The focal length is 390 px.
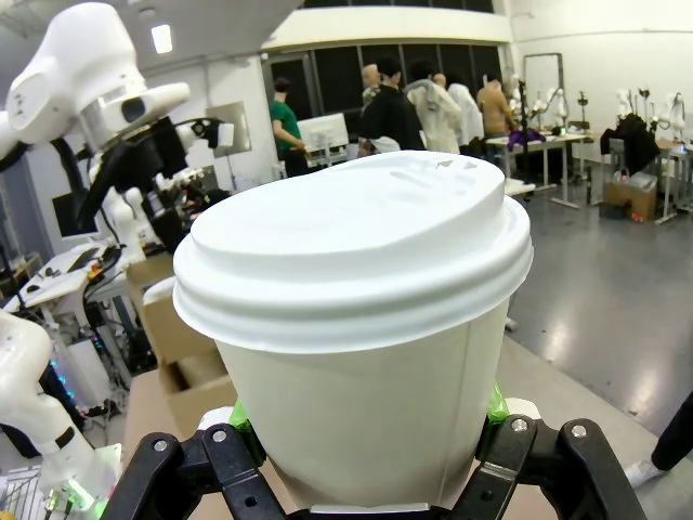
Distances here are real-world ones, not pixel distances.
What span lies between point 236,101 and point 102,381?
16.301ft

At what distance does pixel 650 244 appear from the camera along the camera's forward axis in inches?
113.66

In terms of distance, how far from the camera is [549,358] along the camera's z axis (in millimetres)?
1940

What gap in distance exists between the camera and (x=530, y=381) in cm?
181.3

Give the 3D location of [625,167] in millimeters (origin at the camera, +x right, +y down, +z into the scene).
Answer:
(3020, -1106, 3413)

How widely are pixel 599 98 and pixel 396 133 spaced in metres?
3.949

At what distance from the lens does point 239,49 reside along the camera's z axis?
521.0 centimetres

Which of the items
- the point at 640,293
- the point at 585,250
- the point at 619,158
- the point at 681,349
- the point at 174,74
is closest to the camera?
the point at 681,349

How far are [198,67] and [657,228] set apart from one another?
6567 mm

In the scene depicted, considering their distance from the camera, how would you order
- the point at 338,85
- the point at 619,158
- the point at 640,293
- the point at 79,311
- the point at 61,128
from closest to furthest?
the point at 61,128
the point at 79,311
the point at 640,293
the point at 619,158
the point at 338,85

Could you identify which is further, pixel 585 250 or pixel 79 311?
pixel 585 250

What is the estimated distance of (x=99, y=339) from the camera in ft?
6.700

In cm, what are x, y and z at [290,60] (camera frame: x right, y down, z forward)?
(-90.4, -341.4, 577.8)

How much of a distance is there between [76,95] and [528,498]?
726 millimetres

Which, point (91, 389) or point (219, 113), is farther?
point (219, 113)

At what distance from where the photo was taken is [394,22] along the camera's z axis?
573.9cm

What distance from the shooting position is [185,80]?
533.2cm

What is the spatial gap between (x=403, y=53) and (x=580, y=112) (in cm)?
316.7

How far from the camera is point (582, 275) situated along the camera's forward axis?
8.679 feet

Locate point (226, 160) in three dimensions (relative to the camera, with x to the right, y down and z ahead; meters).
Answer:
(-1.879, -1.712, 5.874)

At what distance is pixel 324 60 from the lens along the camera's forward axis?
5910 millimetres

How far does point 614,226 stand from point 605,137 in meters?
1.076

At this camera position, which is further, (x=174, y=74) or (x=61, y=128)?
(x=174, y=74)
